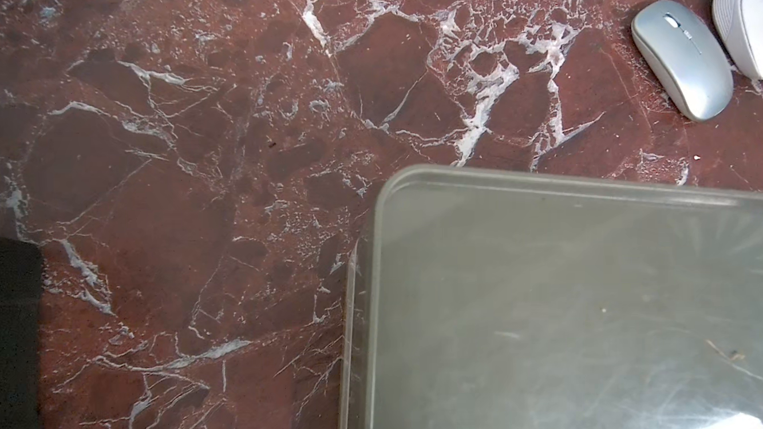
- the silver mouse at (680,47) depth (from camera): 34.0 centimeters
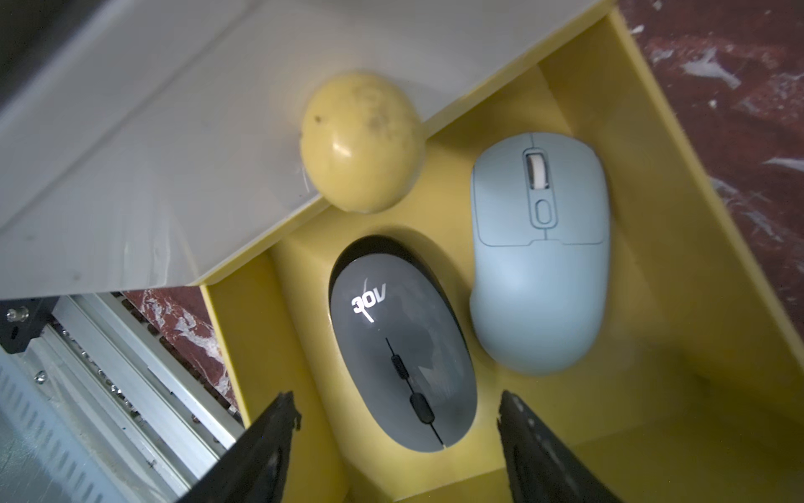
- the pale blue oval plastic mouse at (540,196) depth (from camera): 12.1 centimeters
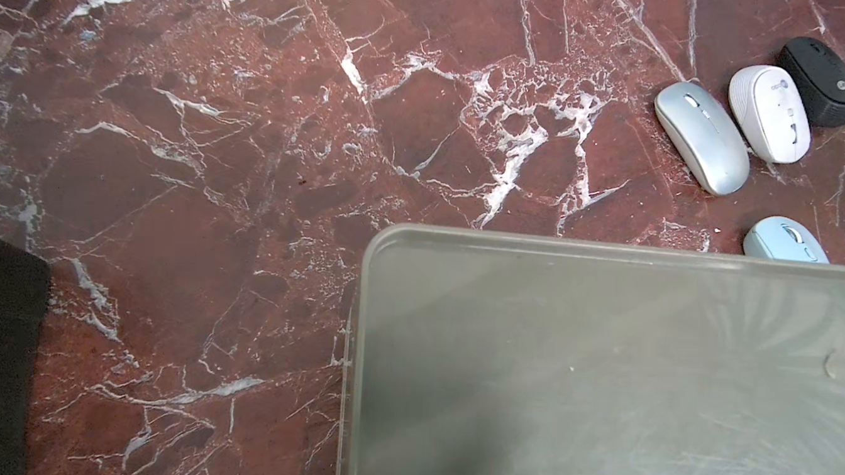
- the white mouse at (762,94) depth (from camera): 40.7 centimeters
